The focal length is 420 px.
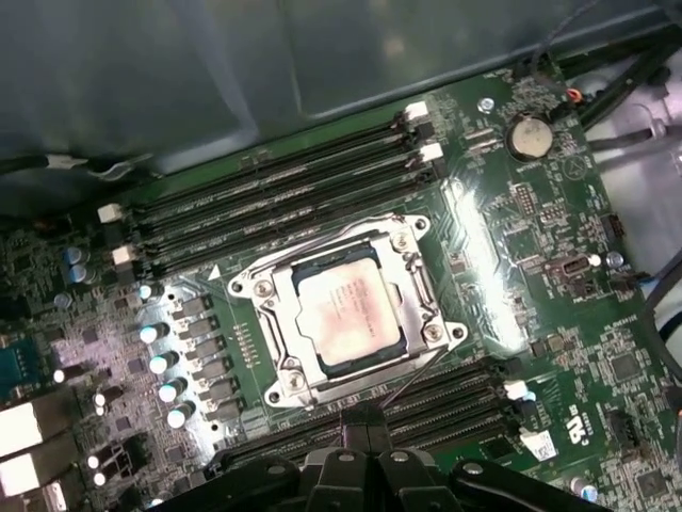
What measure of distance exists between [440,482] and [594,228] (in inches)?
6.54

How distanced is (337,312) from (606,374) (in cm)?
13.8

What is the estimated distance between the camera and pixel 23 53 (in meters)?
0.105

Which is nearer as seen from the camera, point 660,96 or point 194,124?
point 194,124

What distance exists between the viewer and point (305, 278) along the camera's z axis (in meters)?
0.200

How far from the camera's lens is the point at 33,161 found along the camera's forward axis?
0.154 metres

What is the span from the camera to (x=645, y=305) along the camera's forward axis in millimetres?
195

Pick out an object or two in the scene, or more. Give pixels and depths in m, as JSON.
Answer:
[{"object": "cpu cover", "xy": [410, 302], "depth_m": 0.200}, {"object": "green motherboard", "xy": [533, 228], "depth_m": 0.211}]

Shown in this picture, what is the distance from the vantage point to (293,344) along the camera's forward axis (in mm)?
199

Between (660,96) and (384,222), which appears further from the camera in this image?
(660,96)

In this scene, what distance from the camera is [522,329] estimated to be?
208 millimetres

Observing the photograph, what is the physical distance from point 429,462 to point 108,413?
16.1 centimetres

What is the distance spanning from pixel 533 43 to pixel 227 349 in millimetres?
209

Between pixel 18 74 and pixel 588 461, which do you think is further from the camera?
pixel 588 461

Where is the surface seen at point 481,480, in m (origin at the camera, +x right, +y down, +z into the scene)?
(0.035, 0.054, 0.103)

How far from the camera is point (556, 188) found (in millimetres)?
212

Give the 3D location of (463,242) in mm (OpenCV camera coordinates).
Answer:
(61, -9, 209)

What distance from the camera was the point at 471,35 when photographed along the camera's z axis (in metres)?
0.174
